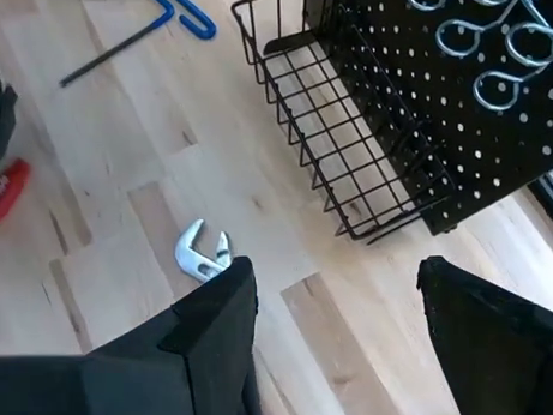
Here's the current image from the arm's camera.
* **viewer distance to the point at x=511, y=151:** 25.7 cm.
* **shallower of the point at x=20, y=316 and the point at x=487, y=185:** The point at x=487, y=185.
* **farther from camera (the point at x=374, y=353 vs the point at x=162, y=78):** The point at x=162, y=78.
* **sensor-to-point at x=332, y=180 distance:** 41.2 cm.
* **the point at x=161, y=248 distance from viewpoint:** 37.9 cm.
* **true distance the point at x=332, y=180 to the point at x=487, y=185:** 16.1 cm.
